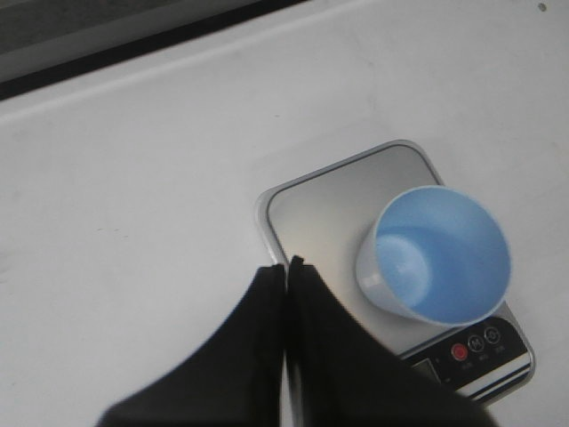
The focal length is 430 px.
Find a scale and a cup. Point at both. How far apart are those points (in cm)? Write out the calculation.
Scale: pixel (316, 217), depth ≈ 32.2 cm
Cup: pixel (433, 262), depth ≈ 30.1 cm
Gap in the image plane ≈ 8.4 cm
Depth gap = 32.2 − 30.1 = 2.1 cm
Distance = √(gap in the image plane² + depth gap²) = √(8.4² + 2.1²) = 8.7 cm
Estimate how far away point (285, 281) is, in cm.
11.8
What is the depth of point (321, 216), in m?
0.322
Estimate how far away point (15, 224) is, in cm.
33.9
